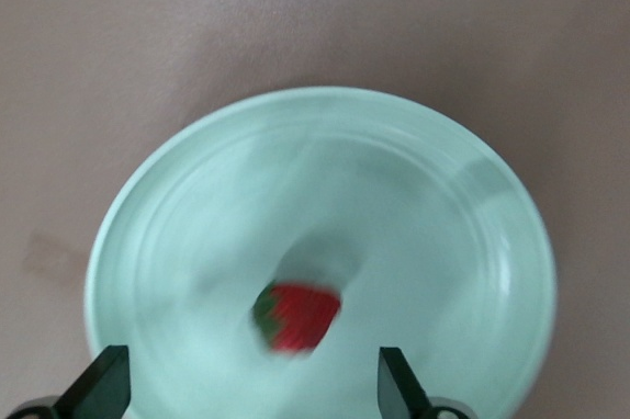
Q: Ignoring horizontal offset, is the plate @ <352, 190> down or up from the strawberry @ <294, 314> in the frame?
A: Up.
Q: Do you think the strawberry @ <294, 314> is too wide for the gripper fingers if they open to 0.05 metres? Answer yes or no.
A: No.
